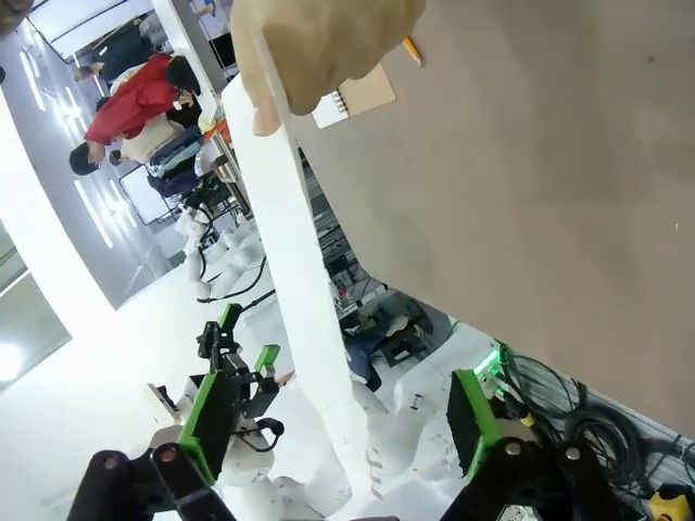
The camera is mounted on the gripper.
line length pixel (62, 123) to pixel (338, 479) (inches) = 207.2
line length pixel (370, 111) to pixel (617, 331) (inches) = 15.5
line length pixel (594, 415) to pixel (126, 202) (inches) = 229.0
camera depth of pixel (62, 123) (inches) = 151.0
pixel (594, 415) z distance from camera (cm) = 60.3
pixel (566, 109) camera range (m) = 0.240
